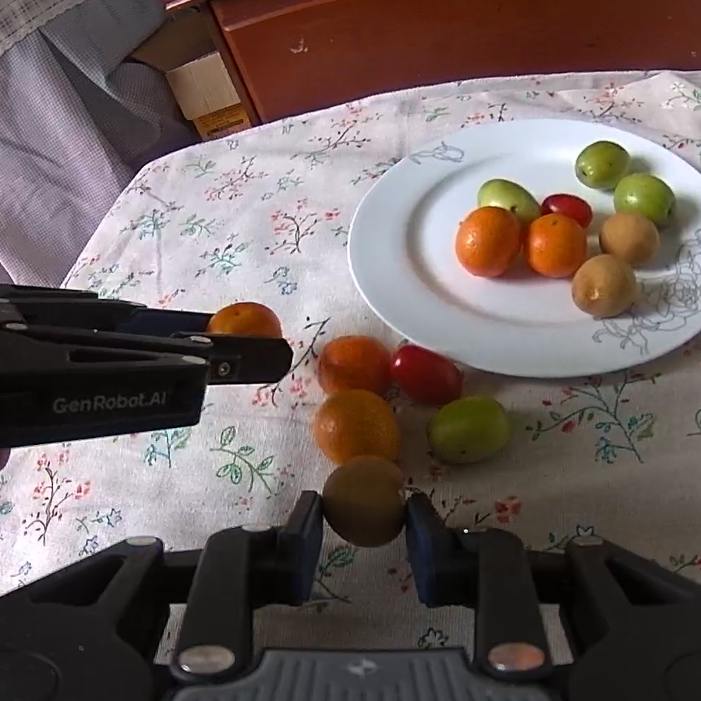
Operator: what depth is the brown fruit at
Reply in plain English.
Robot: I'd estimate 5.4 in.
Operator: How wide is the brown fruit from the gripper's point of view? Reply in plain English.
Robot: My estimate is 0.9 in.
